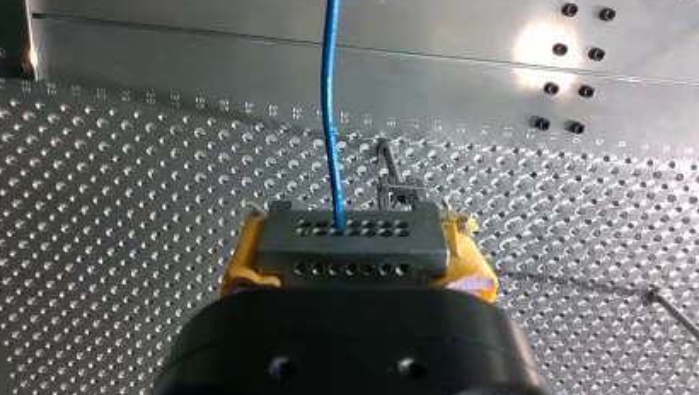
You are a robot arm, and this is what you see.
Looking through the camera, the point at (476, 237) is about 47.0 cm away.
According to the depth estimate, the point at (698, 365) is 52.8 cm from the camera.
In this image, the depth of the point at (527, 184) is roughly 45.1 cm.
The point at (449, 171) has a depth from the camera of 44.6 cm.
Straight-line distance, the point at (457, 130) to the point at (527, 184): 8.2 cm.
